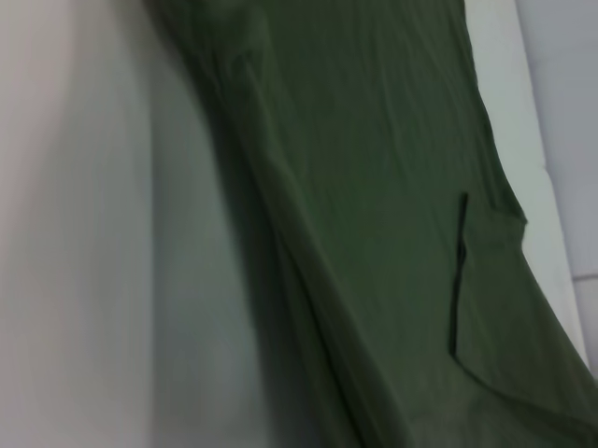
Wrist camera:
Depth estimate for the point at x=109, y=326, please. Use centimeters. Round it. About 22 centimeters
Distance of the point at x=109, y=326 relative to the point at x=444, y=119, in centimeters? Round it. About 42 centimeters
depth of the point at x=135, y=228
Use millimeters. About 235 millimeters
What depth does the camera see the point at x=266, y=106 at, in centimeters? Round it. About 32 centimeters
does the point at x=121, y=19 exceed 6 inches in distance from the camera Yes
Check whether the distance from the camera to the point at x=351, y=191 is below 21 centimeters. No
